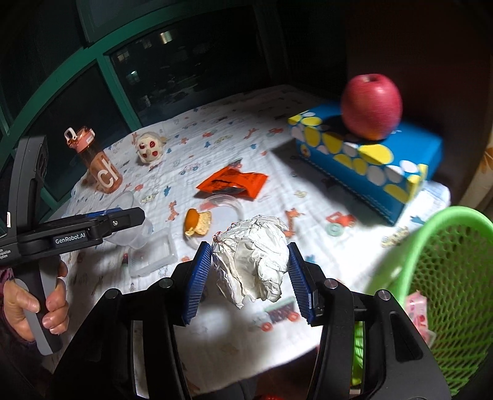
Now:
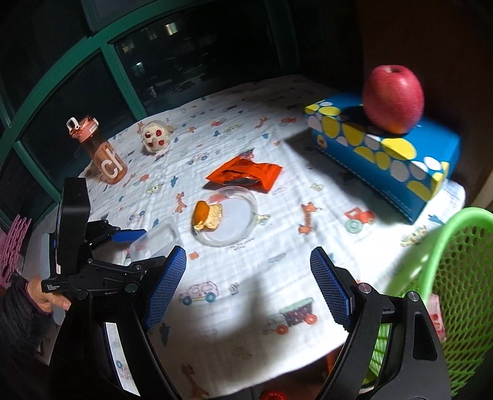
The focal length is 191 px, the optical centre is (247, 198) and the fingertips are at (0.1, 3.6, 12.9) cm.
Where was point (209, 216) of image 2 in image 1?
[199, 223]
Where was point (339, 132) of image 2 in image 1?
[320, 141]
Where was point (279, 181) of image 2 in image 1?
[265, 189]
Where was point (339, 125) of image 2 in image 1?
[319, 135]
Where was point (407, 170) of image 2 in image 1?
[383, 174]
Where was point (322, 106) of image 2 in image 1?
[305, 116]
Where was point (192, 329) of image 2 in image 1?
[183, 328]
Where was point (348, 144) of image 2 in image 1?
[328, 152]
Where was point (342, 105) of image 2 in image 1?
[324, 115]
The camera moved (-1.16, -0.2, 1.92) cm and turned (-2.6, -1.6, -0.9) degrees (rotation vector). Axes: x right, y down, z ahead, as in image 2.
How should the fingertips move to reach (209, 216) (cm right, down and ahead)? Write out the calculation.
Same point in image 1: (199, 223)
Lens distortion: small
Without the rotation = (199, 223) rotated by (2.6, 1.6, 0.9) degrees = (205, 213)
Parallax in x = 205 - 209 = -4 px, too small to triangulate
Estimated depth ≈ 26.8 cm
Right of the camera = (x - centre x) × depth / focal length = (209 - 247) × 26.8 / 191 = -5.3 cm
Down from the camera = (y - centre y) × depth / focal length = (216 - 198) × 26.8 / 191 = 2.5 cm
Offset = (right, down, depth) - fingertips = (-5.3, 2.5, 26.8) - (0.1, 3.6, 12.9) = (-5.4, -1.1, 13.9) cm
Would the fingertips close on that exact spot? no
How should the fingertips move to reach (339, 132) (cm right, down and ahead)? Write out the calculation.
Same point in image 1: (320, 141)
Lens distortion: too large to triangulate
Estimated depth ≈ 22.5 cm
Right of the camera ≈ 12.4 cm
Down from the camera ≈ -9.0 cm
Offset = (right, down, depth) - fingertips = (12.4, -9.0, 22.5) - (0.1, 3.6, 12.9) = (12.3, -12.6, 9.6) cm
Would the fingertips close on that exact spot? no
